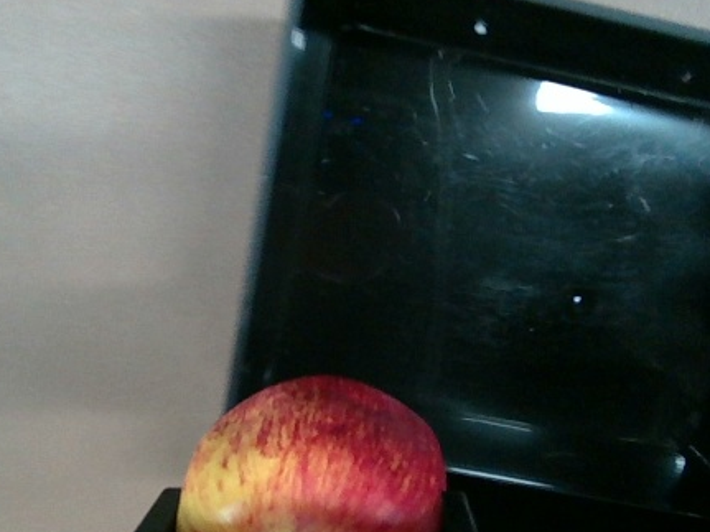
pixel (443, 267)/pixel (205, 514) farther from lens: Pixel (443, 267)
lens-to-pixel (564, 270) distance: 328 mm
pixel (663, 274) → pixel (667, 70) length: 113 mm
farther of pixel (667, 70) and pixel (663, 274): Pixel (663, 274)
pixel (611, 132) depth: 312 mm
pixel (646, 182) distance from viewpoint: 317 mm
